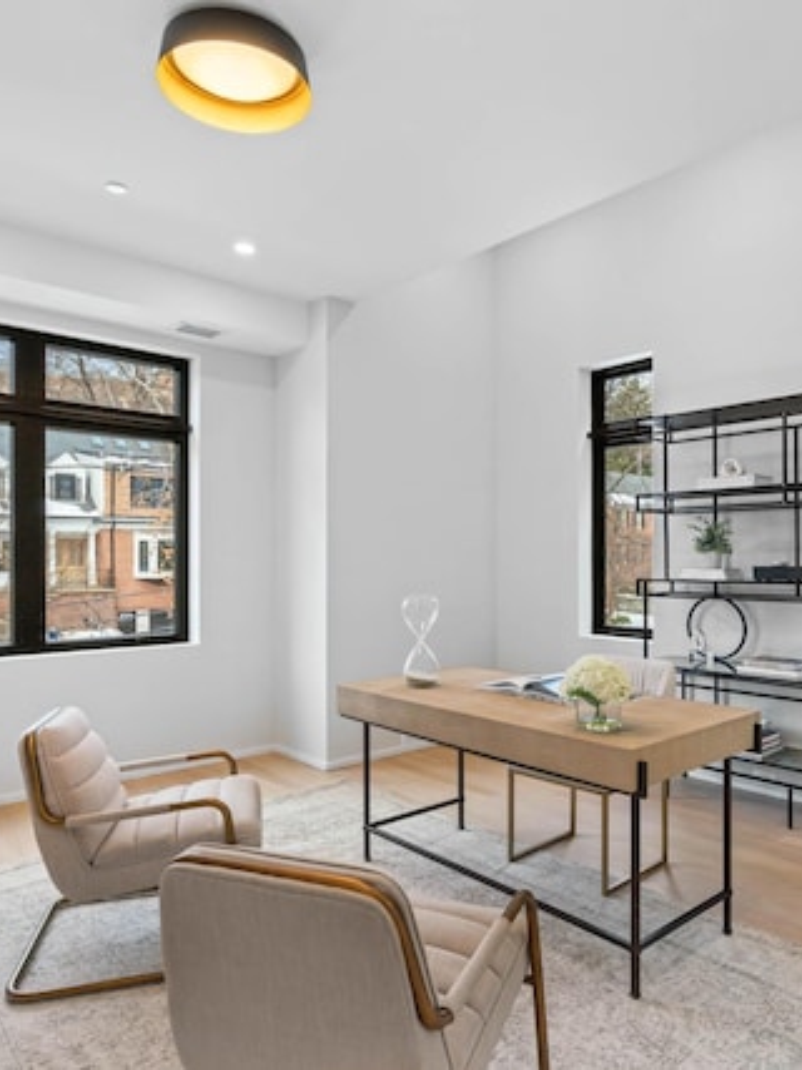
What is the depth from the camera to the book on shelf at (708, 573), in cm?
433.0
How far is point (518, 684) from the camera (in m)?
3.223
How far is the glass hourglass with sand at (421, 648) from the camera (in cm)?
333.4
